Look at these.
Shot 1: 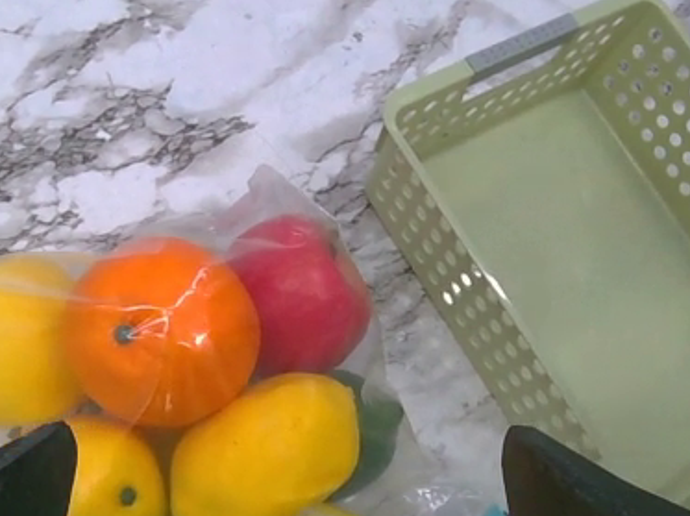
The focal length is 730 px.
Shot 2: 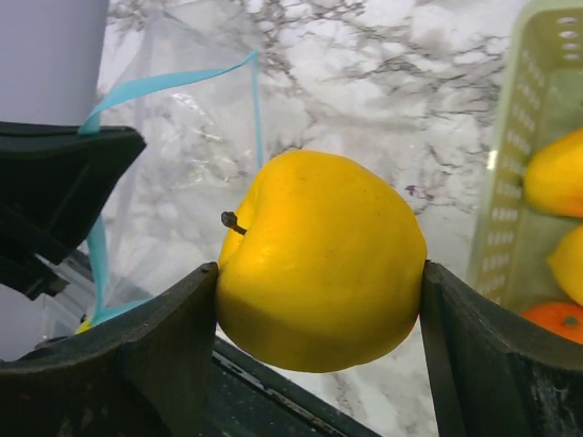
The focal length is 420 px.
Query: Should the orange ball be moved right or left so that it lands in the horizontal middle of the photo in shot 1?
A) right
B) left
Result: A) right
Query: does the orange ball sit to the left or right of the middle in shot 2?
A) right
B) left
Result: A) right
